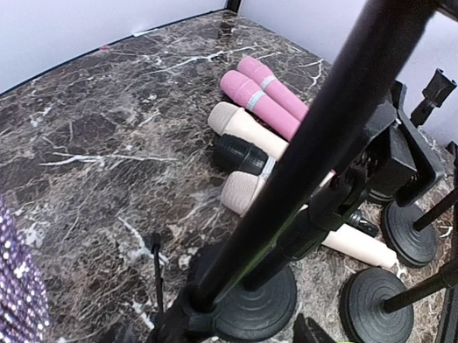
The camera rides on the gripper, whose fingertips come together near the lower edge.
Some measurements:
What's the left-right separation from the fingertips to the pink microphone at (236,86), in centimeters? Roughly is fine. right: 4 centimeters
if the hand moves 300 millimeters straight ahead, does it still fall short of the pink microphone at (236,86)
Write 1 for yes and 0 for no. 1
